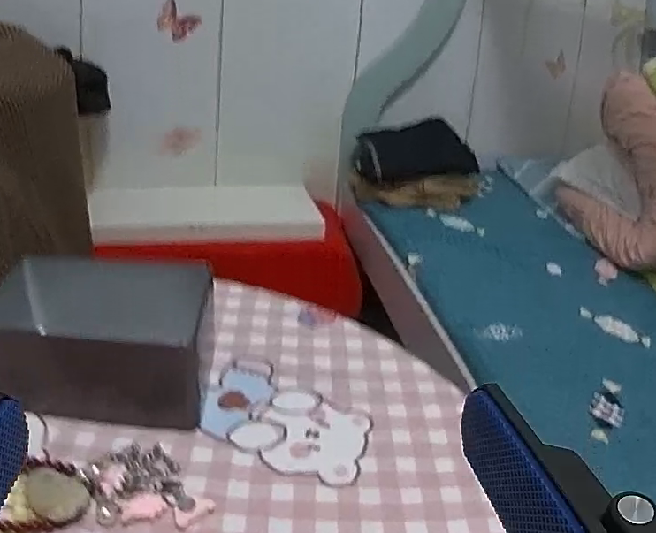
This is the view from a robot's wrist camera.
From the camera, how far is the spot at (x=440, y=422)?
roughly 35.5 centimetres
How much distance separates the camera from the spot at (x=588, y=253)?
roughly 134.2 centimetres
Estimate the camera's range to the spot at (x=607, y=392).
roughly 84.4 centimetres
